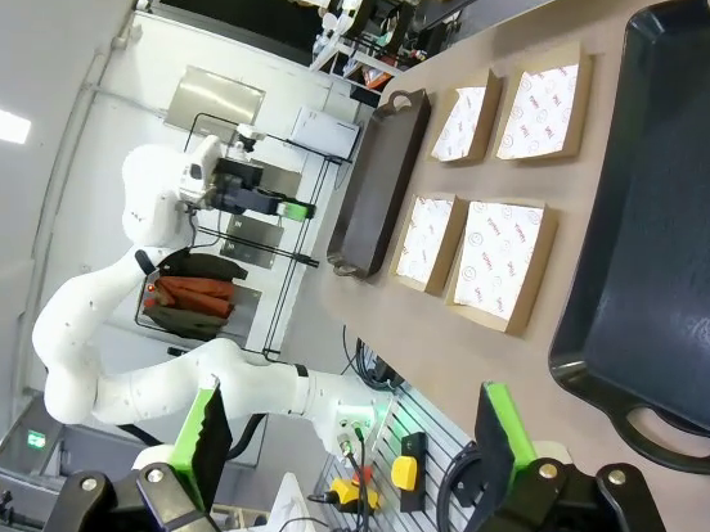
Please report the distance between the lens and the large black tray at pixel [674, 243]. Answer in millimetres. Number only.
323
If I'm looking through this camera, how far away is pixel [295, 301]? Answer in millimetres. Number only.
4402
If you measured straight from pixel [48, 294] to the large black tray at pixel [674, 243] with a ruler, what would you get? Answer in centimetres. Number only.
441
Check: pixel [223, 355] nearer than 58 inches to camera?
yes
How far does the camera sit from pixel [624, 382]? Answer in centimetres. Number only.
34
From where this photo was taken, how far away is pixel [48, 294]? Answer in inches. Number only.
139
